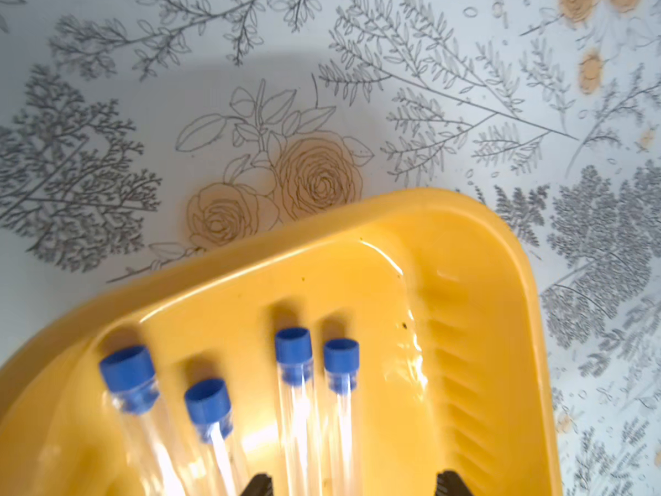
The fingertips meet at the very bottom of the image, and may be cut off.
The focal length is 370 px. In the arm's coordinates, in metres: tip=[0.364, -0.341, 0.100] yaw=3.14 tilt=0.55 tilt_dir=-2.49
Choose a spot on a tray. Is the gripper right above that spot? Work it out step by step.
Tray: at (463, 361)
Spot straight below the gripper: (277, 380)
Gap right in the image: about 0.079 m
Gap up in the image: about 0.003 m
Image right, in the arm's axes = (cos(yaw), sin(yaw)) = (cos(3.14), sin(3.14)) = (-1.000, 0.002)
Image up, in the arm's axes = (-sin(yaw), cos(yaw)) = (-0.002, -1.000)
Move = gap right * image right + gap up * image up = 0.079 * (-1.000, 0.002) + 0.003 * (-0.002, -1.000) = (-0.079, -0.003) m
Target = tip + move = (0.364, -0.341) + (-0.079, -0.003) = (0.285, -0.344) m
Length of the move = sqrt((-0.079)^2 + (-0.003)^2) = 0.079 m
Lined up (within 0.02 m)? 0.079 >= 0.02, so no
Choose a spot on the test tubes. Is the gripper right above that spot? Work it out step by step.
Test tubes: at (293, 407)
Spot straight below the gripper: (277, 380)
Gap right in the image: about 0.008 m
Gap up in the image: about -0.015 m
Image right, in the arm's axes = (cos(yaw), sin(yaw)) = (cos(3.14), sin(3.14)) = (-1.000, 0.002)
Image up, in the arm's axes = (-sin(yaw), cos(yaw)) = (-0.002, -1.000)
Move = gap right * image right + gap up * image up = 0.008 * (-1.000, 0.002) + (-0.015) * (-0.002, -1.000) = (-0.008, 0.015) m
Target = tip + move = (0.364, -0.341) + (-0.008, 0.015) = (0.356, -0.326) m
Length of the move = sqrt((-0.008)^2 + 0.015^2) = 0.017 m
Lined up (within 0.02 m)? 0.017 < 0.02, so yes
